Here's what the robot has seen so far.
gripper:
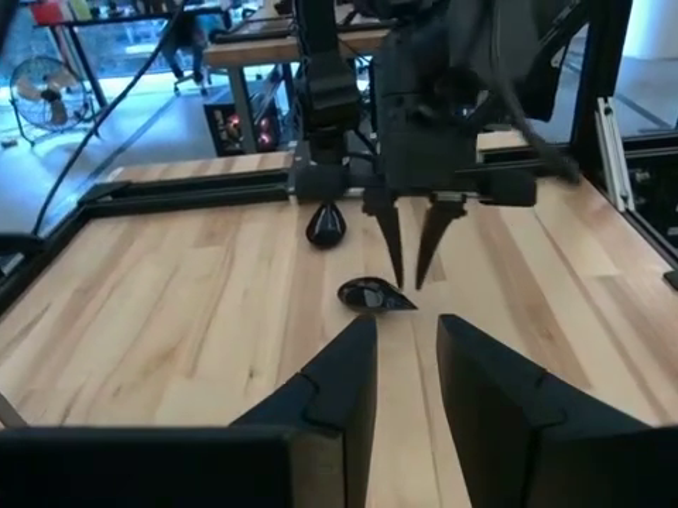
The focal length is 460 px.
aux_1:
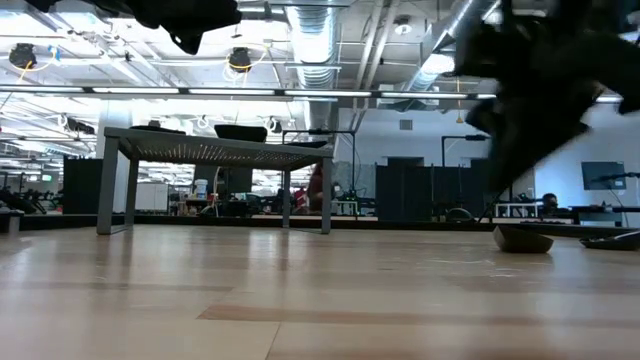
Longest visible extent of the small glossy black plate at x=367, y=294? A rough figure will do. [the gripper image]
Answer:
Approx. 7 centimetres
